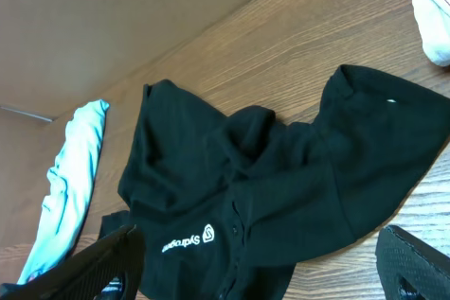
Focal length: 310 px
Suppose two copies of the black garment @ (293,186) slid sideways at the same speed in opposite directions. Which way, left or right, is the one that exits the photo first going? right
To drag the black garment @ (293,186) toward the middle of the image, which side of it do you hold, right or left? left
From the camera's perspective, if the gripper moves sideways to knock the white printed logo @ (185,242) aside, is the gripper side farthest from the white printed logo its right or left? right
